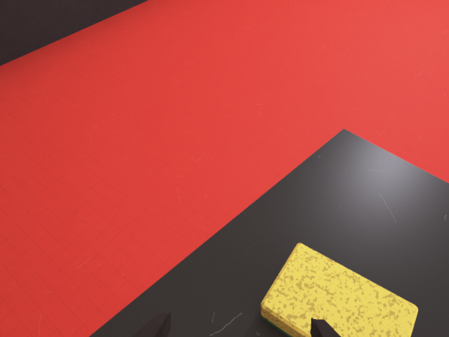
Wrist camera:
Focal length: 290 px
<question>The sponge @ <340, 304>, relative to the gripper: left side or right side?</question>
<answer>right</answer>
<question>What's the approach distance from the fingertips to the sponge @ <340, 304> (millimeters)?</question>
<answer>approx. 71 millimeters</answer>
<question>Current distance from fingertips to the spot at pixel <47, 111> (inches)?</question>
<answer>approx. 17.3 inches</answer>
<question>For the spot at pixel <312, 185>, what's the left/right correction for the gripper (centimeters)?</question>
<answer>7.3 centimeters right</answer>
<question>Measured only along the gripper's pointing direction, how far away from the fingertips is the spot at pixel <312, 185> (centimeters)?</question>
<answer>approx. 18.9 centimeters</answer>
